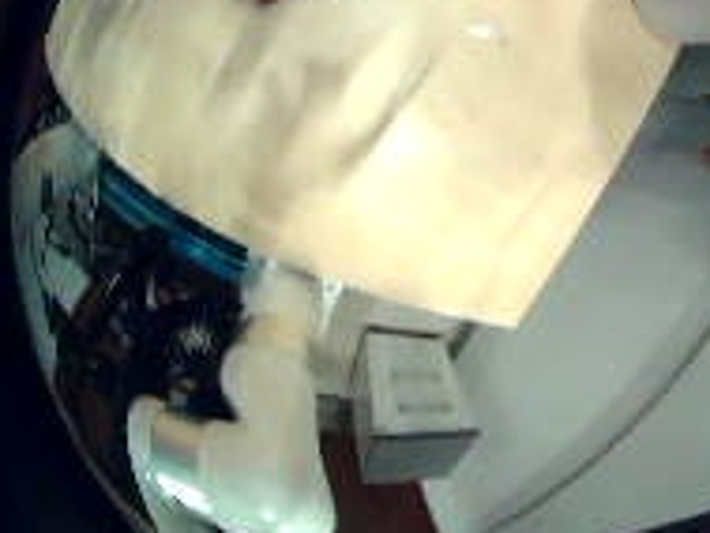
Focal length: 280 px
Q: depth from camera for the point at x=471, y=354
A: Roughly 125.0 centimetres.
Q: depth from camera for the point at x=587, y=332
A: Roughly 66.5 centimetres.
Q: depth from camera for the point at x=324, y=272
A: Roughly 38.3 centimetres.
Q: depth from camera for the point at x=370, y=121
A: Roughly 28.3 centimetres.
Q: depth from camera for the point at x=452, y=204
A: Roughly 32.3 centimetres.
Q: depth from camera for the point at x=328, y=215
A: Roughly 34.3 centimetres.
